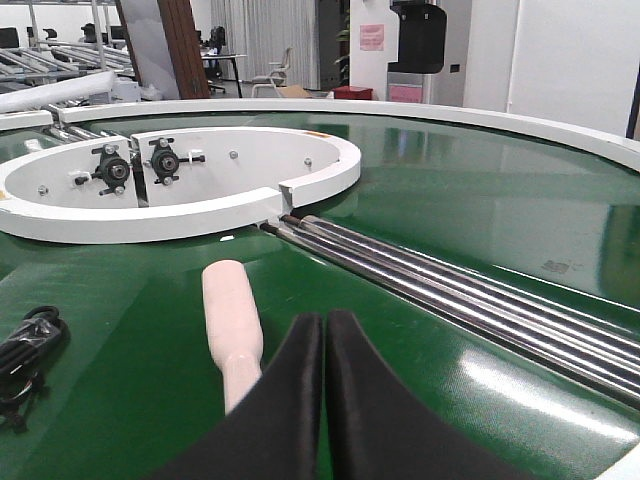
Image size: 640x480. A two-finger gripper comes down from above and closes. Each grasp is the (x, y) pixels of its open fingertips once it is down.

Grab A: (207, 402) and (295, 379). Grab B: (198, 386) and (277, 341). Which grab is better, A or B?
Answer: B

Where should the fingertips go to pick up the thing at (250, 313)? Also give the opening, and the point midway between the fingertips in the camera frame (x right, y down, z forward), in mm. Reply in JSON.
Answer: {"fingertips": [[193, 355], [275, 342]], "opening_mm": 60, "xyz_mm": [-63, 93, 366]}

